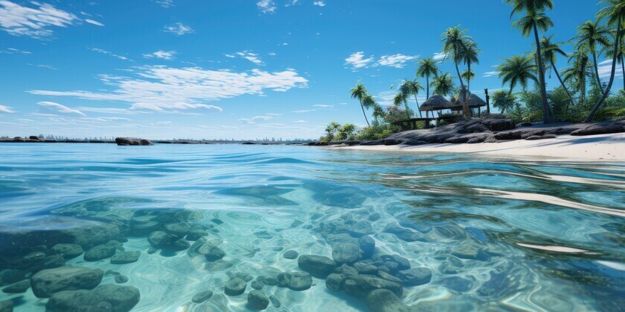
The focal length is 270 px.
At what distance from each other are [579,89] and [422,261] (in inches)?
1845

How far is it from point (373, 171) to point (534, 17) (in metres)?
28.5

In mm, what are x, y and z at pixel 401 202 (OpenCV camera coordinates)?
(1177, 615, 3359)

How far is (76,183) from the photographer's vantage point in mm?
5154

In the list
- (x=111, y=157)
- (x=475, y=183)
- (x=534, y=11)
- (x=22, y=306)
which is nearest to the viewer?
(x=22, y=306)

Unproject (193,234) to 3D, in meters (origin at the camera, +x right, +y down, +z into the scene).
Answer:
(-1.10, 0.75, 2.58)

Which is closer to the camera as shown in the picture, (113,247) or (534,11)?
(113,247)

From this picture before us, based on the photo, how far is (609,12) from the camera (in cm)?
2234

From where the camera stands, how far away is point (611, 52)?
1121 inches

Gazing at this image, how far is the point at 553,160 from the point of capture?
7590 millimetres

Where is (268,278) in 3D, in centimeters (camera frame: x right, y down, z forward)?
(-30, 88, 190)

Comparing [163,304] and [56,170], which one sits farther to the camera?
[56,170]

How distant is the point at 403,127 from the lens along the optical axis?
36675 millimetres

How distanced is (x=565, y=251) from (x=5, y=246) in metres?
4.20

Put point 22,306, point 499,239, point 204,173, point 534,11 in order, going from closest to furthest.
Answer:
point 22,306
point 499,239
point 204,173
point 534,11

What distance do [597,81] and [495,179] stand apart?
39458mm

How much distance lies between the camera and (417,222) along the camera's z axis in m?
2.61

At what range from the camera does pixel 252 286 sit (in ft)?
5.94

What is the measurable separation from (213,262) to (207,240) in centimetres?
39

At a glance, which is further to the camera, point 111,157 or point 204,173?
point 111,157

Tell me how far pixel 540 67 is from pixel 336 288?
31042 millimetres

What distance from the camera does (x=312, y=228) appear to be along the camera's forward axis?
108 inches

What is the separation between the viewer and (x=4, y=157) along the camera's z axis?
11.5m
